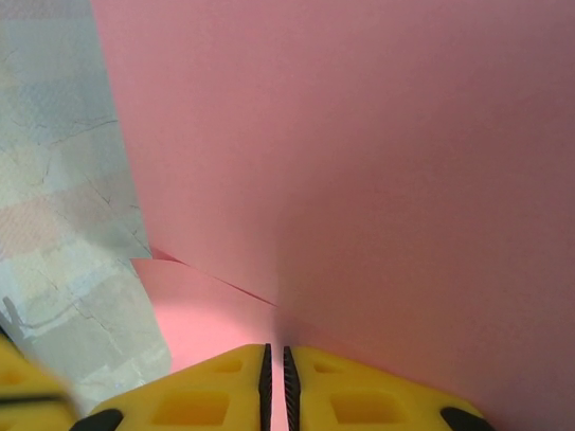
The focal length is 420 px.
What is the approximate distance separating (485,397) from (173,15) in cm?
8.6

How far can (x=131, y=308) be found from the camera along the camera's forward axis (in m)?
0.151

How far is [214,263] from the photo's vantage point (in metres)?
0.100

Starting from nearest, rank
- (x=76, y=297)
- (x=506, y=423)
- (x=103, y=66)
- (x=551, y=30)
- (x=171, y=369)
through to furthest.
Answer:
(x=551, y=30)
(x=506, y=423)
(x=103, y=66)
(x=171, y=369)
(x=76, y=297)

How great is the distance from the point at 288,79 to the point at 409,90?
0.068 ft

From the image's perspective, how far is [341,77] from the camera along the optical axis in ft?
0.199

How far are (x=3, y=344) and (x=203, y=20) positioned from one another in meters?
0.087

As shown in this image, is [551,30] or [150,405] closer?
[551,30]

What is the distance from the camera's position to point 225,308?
105 mm

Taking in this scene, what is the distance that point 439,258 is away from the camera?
0.061 metres

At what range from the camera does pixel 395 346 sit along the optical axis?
0.237 ft

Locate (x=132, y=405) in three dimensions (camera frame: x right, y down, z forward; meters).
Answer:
(-0.024, 0.029, 0.064)

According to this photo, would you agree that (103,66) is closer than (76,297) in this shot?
Yes

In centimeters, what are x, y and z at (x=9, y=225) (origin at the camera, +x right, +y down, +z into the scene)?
(-16.2, 0.6, 23.4)

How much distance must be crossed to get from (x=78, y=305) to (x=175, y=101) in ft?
0.489

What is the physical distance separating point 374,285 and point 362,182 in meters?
0.018

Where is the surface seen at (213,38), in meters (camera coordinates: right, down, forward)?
(-0.014, -0.032, 0.075)

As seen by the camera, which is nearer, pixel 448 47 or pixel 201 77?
pixel 448 47

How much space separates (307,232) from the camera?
7.6cm

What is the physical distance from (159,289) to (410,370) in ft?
0.264

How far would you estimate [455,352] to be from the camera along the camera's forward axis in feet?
0.213

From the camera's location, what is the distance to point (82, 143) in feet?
0.424

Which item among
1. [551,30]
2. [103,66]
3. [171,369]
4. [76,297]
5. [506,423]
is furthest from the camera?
[76,297]
